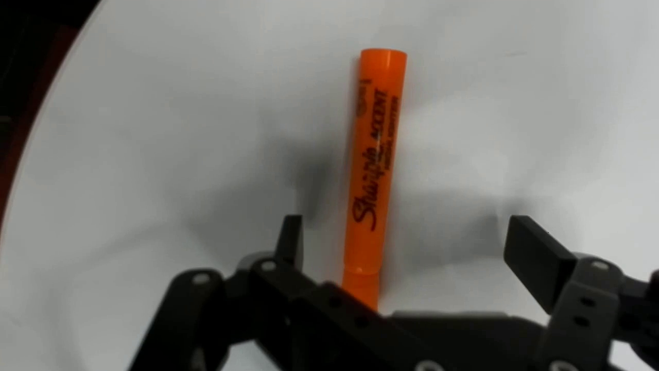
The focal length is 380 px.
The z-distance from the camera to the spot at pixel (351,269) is 16.3cm.
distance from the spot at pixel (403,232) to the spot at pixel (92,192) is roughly 13.7cm
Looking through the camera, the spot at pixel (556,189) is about 17.3cm away.
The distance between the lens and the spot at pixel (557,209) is 17.5cm.
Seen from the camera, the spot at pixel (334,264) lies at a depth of 17.5cm.
